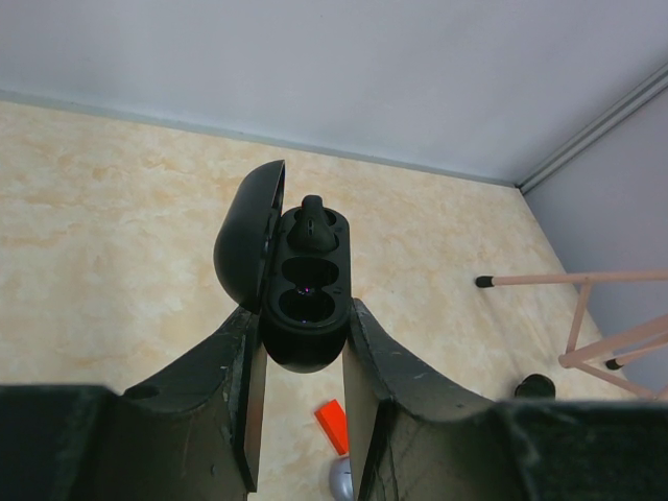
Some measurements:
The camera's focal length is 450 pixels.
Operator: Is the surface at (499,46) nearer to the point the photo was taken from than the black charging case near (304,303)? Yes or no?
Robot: no
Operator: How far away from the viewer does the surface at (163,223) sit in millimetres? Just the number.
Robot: 503
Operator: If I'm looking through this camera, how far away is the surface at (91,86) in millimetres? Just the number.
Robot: 535
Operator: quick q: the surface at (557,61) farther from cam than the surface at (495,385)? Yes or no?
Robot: yes
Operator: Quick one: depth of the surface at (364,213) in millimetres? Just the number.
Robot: 697
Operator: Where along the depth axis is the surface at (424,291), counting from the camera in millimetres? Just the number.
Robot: 671
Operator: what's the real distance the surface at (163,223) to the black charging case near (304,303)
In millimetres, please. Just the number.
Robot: 429
